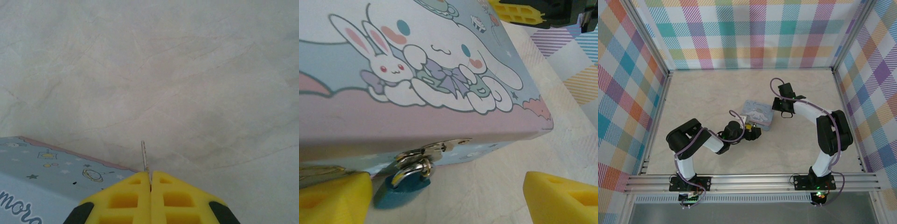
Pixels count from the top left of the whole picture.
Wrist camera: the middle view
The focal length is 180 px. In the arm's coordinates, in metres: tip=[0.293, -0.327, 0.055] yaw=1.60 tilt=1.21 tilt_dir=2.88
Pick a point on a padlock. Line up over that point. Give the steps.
Padlock: pixel (399, 189)
Where the gripper would land: (412, 196)
Offset right in the picture ≈ -0.019 m
Offset up in the picture ≈ -0.003 m
Picture right, in the arm's axes = (cos(yaw), sin(yaw)) = (cos(1.60), sin(1.60)) = (-0.029, 1.000)
Picture up, in the arm's axes = (-sin(yaw), cos(yaw)) = (-1.000, -0.029)
Move = offset right × picture right + offset up × picture up = -0.019 × (-0.029, 1.000) + (-0.003) × (-1.000, -0.029) = (0.004, -0.019) m
Target = tip + move = (0.293, -0.327) + (0.004, -0.019) = (0.297, -0.346) m
Distance to move = √(0.004² + (-0.019)²) = 0.019 m
Already lined up (within 0.02 m)? 0.019 < 0.02, so yes
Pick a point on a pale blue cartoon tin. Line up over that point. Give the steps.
Pale blue cartoon tin: pixel (438, 70)
Where the gripper would land: (412, 196)
Offset right in the picture ≈ -0.030 m (measured in the arm's xy plane; from this camera angle, the point appears right of the landing spot)
Offset up in the picture ≈ 0.029 m
Picture right, in the arm's axes = (cos(yaw), sin(yaw)) = (cos(1.60), sin(1.60)) = (-0.029, 1.000)
Picture up, in the arm's axes = (-sin(yaw), cos(yaw)) = (-1.000, -0.029)
Move = offset right × picture right + offset up × picture up = -0.030 × (-0.029, 1.000) + 0.029 × (-1.000, -0.029) = (-0.028, -0.031) m
Target = tip + move = (0.293, -0.327) + (-0.028, -0.031) = (0.265, -0.358) m
Distance to move = √((-0.028)² + (-0.031)²) = 0.042 m
Already lined up (within 0.02 m)? 0.042 ≥ 0.02, so no
